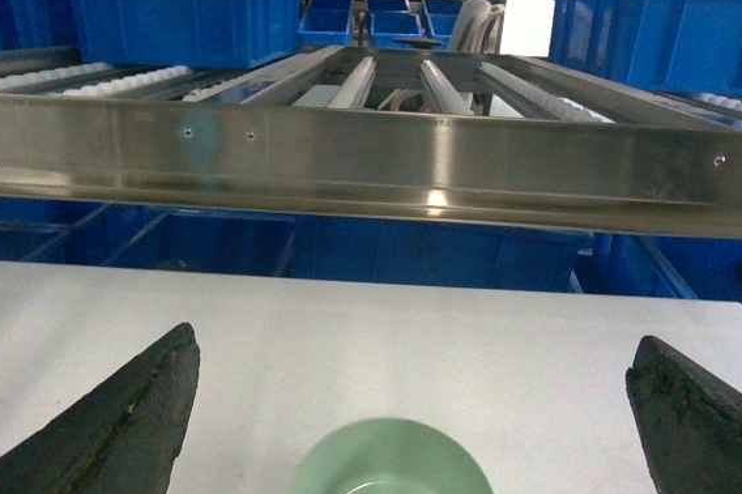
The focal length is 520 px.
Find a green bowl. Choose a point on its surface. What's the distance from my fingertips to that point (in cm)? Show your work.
Where the fingertips would meet: at (414, 346), depth ≈ 10.1 cm
Green bowl: at (392, 482), depth ≈ 35.8 cm
Forward = object depth - fingertip depth = 35.8 - 10.1 = 25.7 cm
Right of the fingertips ≈ 0.8 cm
Down from the fingertips ≈ 15.2 cm
Distance = √(forward² + right² + down²) = √(25.7² + 0.8² + 15.2²) = 29.9 cm
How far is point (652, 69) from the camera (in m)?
0.89
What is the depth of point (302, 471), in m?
0.32
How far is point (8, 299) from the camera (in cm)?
51.2
